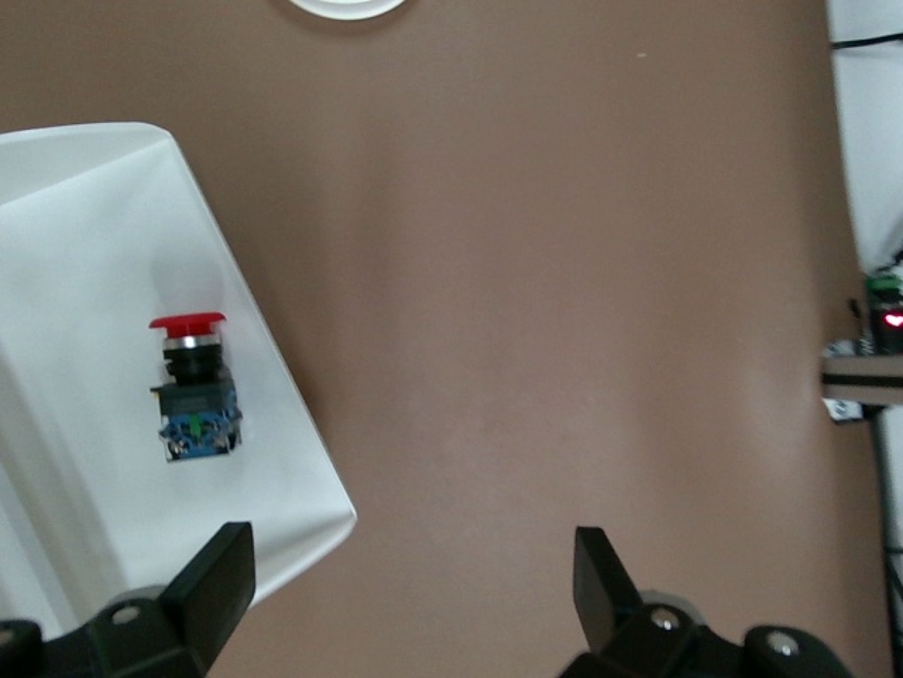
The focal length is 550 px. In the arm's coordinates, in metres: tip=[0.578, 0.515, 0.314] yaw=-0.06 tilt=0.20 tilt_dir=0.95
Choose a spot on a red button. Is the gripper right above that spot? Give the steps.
Red button: pixel (189, 386)
Going straight down, the gripper lands at: (401, 430)
Offset right in the picture: about -0.119 m
Offset up in the picture: about 0.044 m
Picture right, in the arm's axes = (cos(yaw), sin(yaw)) = (cos(-0.06), sin(-0.06)) = (0.998, -0.060)
Picture up, in the arm's axes = (-sin(yaw), cos(yaw)) = (0.060, 0.998)
Move = offset right * picture right + offset up * picture up = -0.119 * (0.998, -0.060) + 0.044 * (0.060, 0.998) = (-0.116, 0.051) m
New position = tip + move = (0.578, 0.515) + (-0.116, 0.051) = (0.462, 0.566) m
Distance to move = sqrt((-0.116)^2 + 0.051^2) = 0.127 m
Lined up (within 0.02 m)? 0.127 >= 0.02, so no
